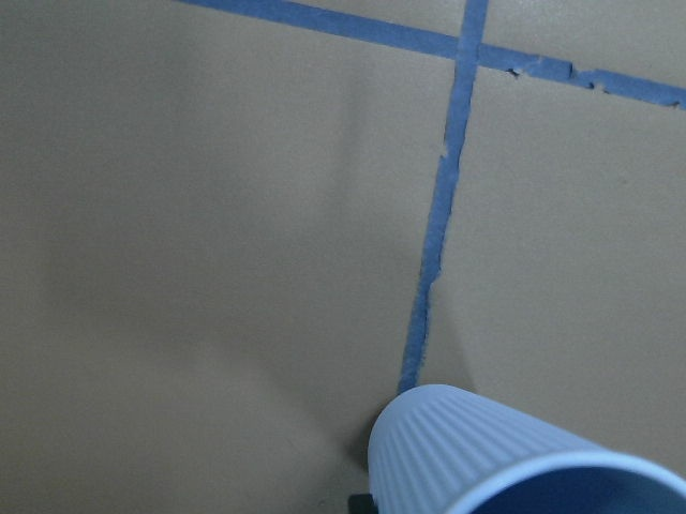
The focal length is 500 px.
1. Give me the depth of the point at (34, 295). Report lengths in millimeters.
204
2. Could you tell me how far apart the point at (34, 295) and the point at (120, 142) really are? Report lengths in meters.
0.072
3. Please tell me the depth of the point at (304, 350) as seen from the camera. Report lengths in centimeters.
21.4
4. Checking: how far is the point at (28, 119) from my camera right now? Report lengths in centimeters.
20.2
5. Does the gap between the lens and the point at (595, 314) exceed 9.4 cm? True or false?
true
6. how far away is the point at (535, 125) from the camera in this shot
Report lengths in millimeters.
221
